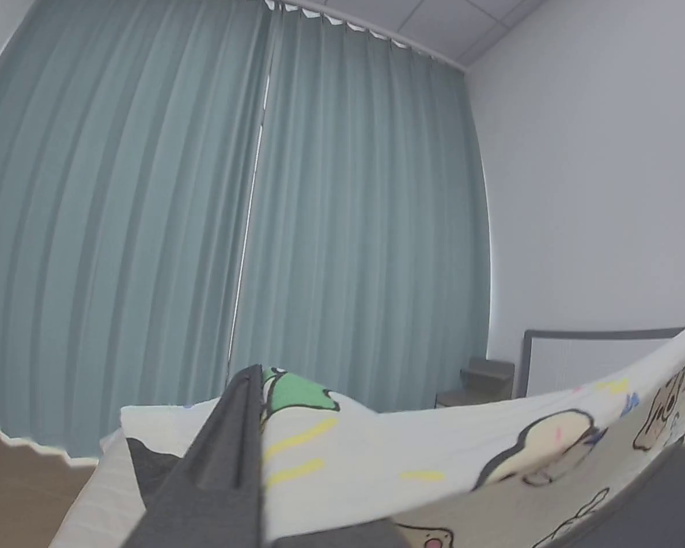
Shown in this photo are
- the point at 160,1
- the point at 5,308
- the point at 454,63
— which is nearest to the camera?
the point at 5,308

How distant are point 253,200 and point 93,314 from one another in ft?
3.024

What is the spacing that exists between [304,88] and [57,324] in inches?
71.30

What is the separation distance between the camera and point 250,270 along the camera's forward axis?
1334 millimetres

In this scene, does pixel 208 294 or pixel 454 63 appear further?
pixel 454 63

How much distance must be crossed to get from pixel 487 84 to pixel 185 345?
8.823ft

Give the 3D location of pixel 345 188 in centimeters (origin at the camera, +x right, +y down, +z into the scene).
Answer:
(2.9, -46.1, 160.5)

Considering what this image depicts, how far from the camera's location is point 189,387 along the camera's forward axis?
1187 millimetres

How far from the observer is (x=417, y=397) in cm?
177.7

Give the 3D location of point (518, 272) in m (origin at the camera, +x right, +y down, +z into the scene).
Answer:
(1.118, 0.026, 1.852)

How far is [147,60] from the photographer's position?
110.0cm

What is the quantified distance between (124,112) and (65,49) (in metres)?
0.624

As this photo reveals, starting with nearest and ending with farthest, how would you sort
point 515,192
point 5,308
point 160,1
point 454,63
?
point 5,308 → point 160,1 → point 515,192 → point 454,63

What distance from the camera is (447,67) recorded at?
2.151 metres

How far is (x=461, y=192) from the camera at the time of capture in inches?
79.44

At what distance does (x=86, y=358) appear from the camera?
3.271 feet

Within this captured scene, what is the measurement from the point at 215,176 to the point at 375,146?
982 mm

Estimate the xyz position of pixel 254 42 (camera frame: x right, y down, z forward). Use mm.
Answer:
(-458, -1367, 1384)

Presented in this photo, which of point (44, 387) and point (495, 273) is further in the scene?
point (495, 273)

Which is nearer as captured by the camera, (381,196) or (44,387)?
(44,387)

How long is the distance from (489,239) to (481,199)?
28.4 cm

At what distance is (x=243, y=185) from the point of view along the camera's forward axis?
1.333m

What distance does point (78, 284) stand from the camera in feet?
3.239
